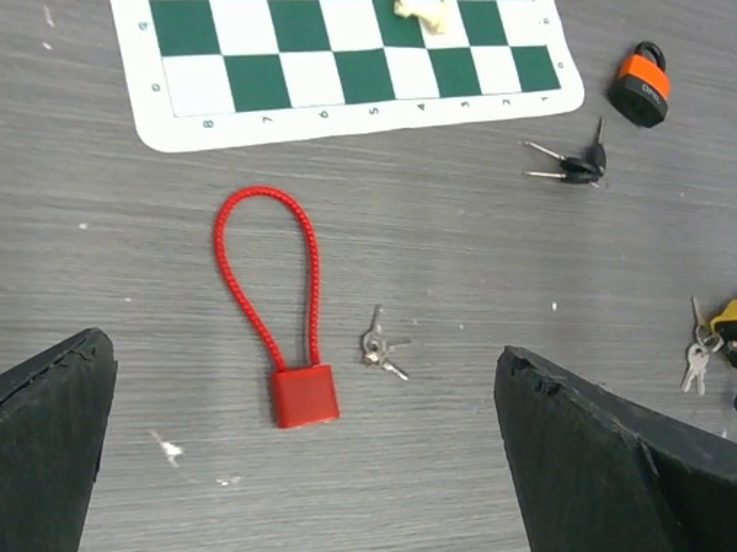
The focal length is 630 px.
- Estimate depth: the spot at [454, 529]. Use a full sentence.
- The camera sees the spot at [454, 529] at a depth of 15.4 in.
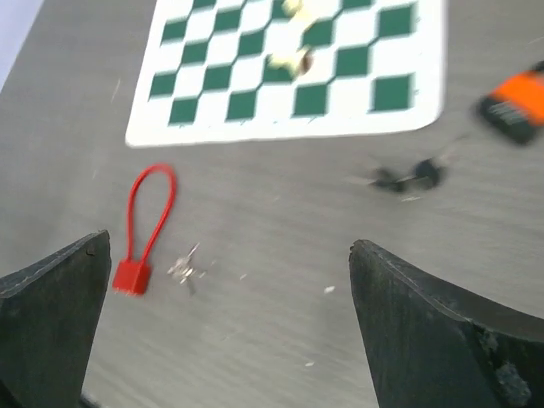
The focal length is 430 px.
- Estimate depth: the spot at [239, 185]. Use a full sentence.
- The camera sees the spot at [239, 185] at a depth of 16.5 in.
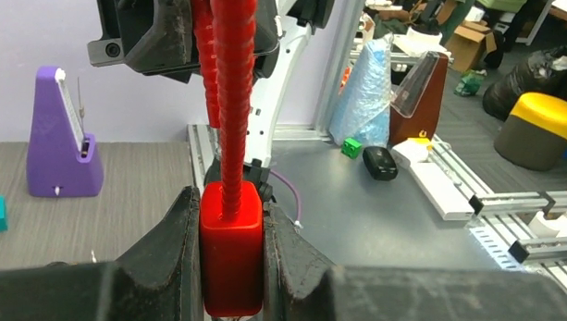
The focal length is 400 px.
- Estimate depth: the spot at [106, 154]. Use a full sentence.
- The camera sees the spot at [106, 154] at a depth of 28.2 in.
